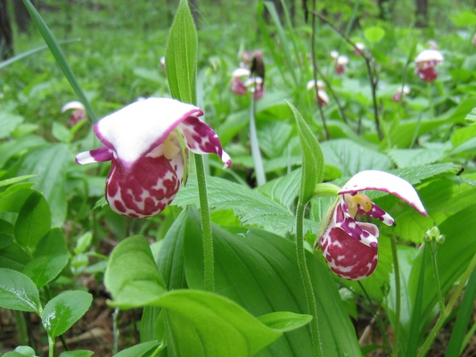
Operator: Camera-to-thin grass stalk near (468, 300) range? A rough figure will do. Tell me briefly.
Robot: 7 inches.
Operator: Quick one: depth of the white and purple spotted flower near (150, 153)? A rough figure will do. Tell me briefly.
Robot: 5 inches, roughly.
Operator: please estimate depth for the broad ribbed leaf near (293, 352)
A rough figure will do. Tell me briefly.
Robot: 7 inches.
